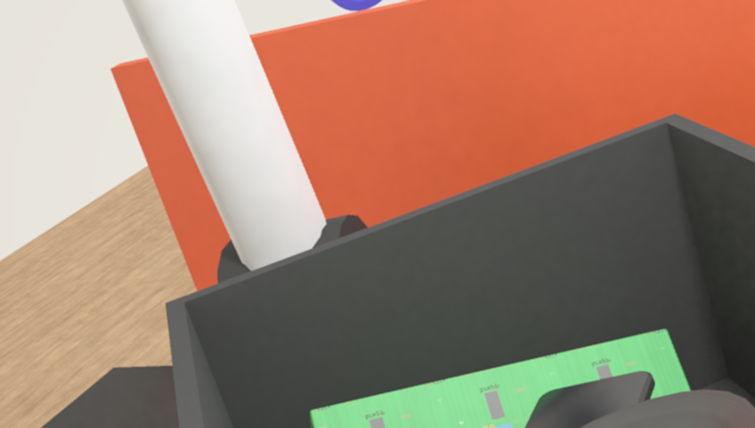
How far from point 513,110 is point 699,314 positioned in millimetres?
351

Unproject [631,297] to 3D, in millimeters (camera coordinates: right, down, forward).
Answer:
(193, 63, 934)

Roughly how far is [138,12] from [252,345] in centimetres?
27.5

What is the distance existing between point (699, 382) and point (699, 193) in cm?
16.7

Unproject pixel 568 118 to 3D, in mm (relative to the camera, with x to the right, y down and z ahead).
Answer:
(187, -94, 1203)

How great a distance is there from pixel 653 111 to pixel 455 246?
354mm

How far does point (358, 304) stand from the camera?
0.891m

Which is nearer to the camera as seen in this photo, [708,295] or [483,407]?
[483,407]

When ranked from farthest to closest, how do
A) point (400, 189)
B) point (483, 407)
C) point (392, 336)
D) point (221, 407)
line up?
point (400, 189) > point (392, 336) > point (221, 407) > point (483, 407)

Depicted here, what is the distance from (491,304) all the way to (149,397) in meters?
0.517

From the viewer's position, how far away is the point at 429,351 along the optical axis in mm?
912

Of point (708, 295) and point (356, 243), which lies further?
point (708, 295)

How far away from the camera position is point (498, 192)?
2.920ft

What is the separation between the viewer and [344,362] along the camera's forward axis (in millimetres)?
900

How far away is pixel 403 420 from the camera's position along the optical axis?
0.739 metres

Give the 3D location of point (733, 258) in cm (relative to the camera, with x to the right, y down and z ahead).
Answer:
(25.2, 3.1, 87.1)

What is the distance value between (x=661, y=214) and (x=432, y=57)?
0.394m

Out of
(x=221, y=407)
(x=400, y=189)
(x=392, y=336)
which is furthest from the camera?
(x=400, y=189)

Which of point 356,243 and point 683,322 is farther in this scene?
point 683,322

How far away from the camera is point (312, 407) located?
2.968ft

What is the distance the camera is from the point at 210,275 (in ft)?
5.019

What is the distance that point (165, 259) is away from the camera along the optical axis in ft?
16.146

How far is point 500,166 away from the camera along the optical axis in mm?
1263
